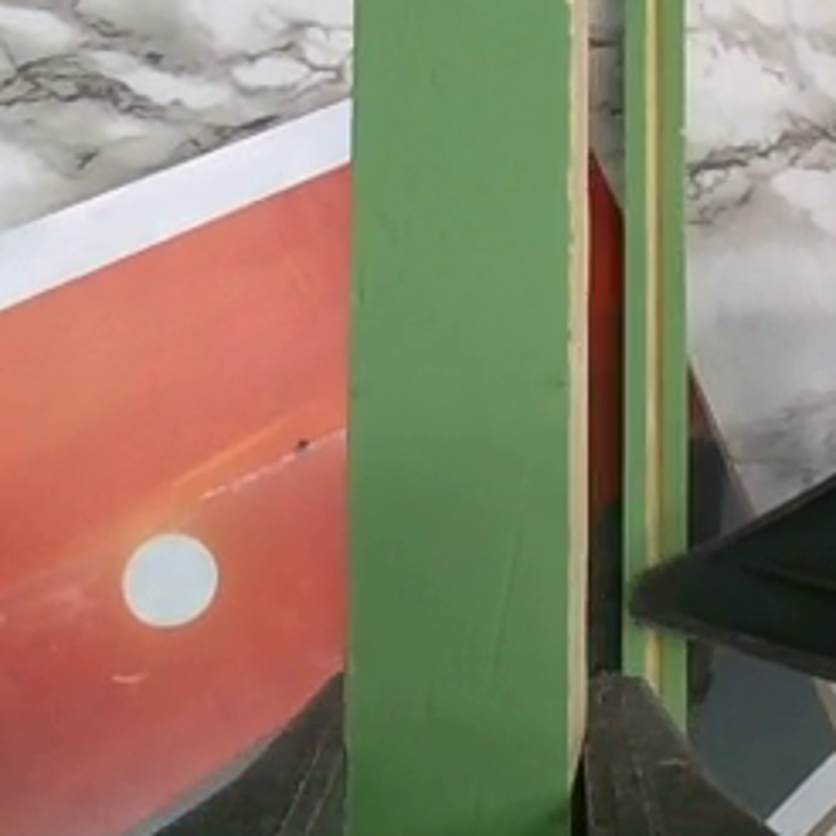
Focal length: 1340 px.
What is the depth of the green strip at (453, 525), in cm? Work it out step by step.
Real size ≈ 2.0 cm
Edge pixels: (351, 525), (582, 527)
Size in the image = √((582 - 351)² + (527 - 525)²) = 231 px
Depth = focal length · real size / size in the image = 1340 · 2.0 / 231 = 11.6 cm
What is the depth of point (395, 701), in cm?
11.2
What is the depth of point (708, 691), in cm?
46.8
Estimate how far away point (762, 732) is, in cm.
48.4
